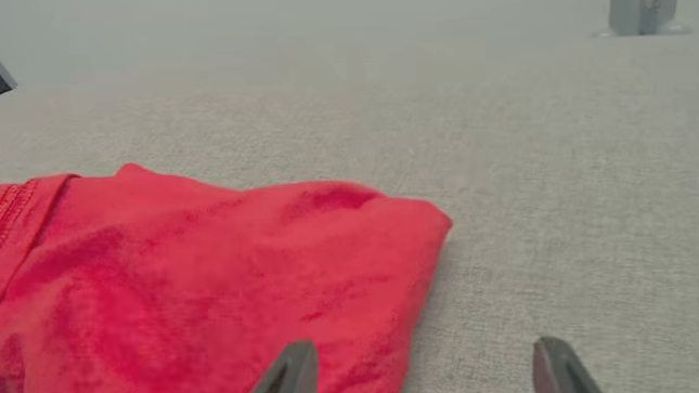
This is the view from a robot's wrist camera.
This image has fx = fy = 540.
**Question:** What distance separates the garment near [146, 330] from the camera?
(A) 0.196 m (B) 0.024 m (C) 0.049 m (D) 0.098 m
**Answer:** A

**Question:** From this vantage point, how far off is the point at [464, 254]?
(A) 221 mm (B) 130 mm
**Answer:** A

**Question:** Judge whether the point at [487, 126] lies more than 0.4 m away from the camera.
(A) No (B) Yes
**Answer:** A

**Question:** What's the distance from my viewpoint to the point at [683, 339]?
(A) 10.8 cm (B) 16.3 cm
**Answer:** B

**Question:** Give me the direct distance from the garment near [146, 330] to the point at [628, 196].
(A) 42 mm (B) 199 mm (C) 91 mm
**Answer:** B

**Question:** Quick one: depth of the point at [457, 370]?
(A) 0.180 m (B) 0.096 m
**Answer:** A

